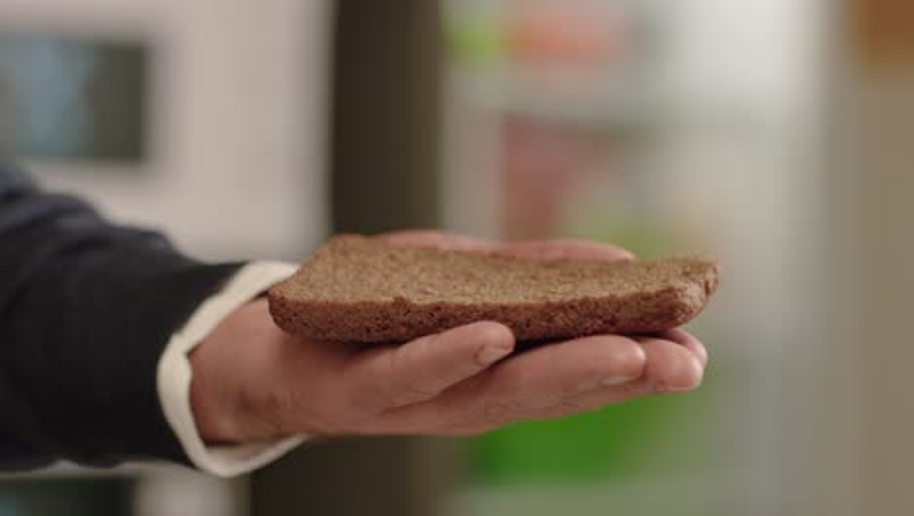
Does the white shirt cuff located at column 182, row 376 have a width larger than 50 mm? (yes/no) yes
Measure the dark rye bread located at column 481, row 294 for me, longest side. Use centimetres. 15.1 cm
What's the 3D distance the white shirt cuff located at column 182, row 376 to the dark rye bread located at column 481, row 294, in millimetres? 136 mm
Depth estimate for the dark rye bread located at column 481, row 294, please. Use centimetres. 67.3 cm
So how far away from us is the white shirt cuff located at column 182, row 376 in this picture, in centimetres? 74.2 cm
